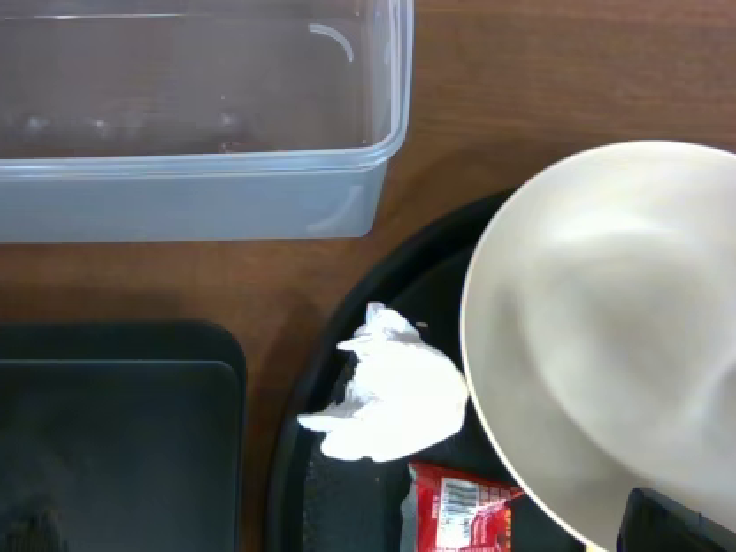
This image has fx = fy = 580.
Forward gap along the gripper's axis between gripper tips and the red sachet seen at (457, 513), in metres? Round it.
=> 0.13 m
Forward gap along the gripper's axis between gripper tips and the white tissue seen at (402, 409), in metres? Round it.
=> 0.14 m
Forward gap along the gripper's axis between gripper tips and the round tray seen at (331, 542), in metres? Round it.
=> 0.13 m
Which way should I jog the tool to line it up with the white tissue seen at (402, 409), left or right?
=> Right
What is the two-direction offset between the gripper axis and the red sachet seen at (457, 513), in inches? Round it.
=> Right by 2 in, then down by 5 in
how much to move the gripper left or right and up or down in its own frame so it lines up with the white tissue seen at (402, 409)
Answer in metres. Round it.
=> Right by 0.03 m, then down by 0.08 m
